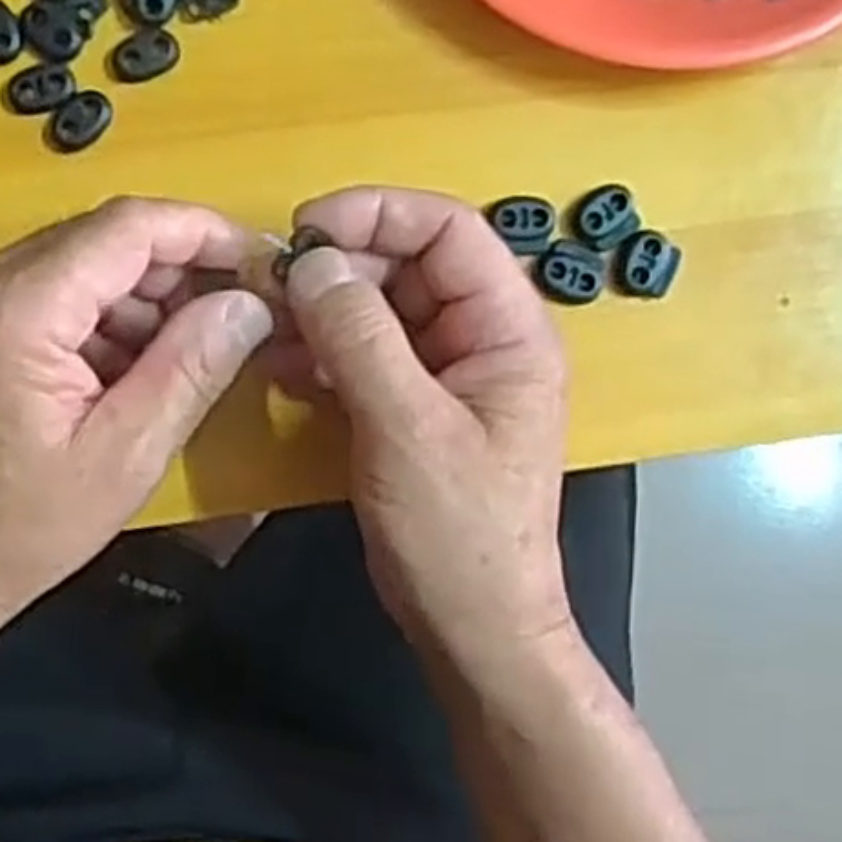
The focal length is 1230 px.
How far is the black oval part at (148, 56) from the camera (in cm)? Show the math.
Edges: (109, 56), (179, 56)
Actual span ≈ 2.2 cm
Span in the image = 179 - 109 = 70 px
Depth = focal length × actual span / span in the image = 1230 × 2.2 / 70 = 38.7 cm
